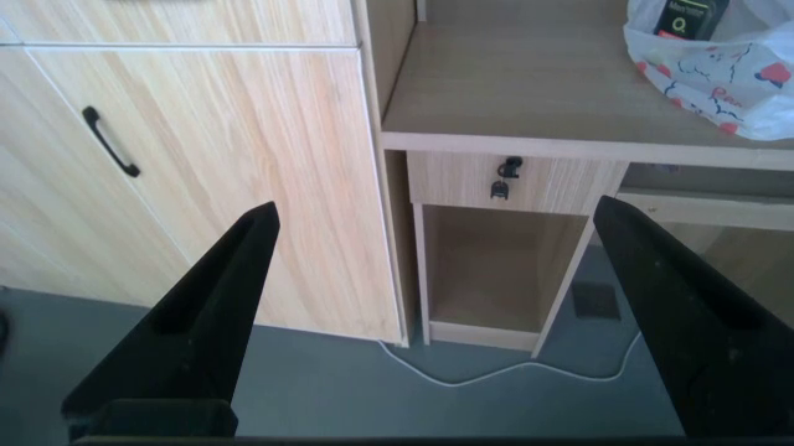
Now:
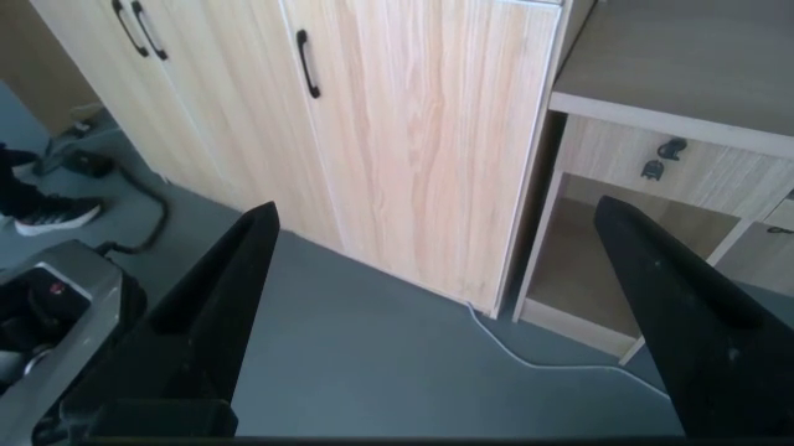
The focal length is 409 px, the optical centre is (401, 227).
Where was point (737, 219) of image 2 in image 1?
[586, 218]
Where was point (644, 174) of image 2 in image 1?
[493, 194]
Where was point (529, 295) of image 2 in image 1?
[432, 318]
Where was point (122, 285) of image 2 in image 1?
out of view
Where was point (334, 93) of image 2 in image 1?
[154, 168]
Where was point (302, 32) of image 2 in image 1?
[89, 110]
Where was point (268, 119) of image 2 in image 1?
[92, 205]
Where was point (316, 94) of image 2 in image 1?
[135, 172]
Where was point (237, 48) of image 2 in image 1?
[19, 135]
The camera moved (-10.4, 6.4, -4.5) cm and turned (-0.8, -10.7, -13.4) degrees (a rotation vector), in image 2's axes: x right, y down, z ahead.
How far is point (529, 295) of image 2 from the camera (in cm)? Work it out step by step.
In image 1: (432, 318)
Lens distortion: small
Without the rotation = (432, 318) rotated by (0.8, 10.7, 13.4) degrees = (488, 328)
Shift in x = 488 - 529 = -41 px
Pixels from centre = 488 - 401 = 87 px
Depth = (focal length × move right - pixels from centre × move ahead) / shift = (409 × (-10.4) - 87 × (-4.5)) / (-41) = (-4253.6 - (-391.5)) / (-41) = -3862.1 / (-41) = 94.2 cm
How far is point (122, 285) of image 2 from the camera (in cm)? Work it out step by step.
In image 1: out of view, so can't triangulate
Depth ≈ 89.0 cm
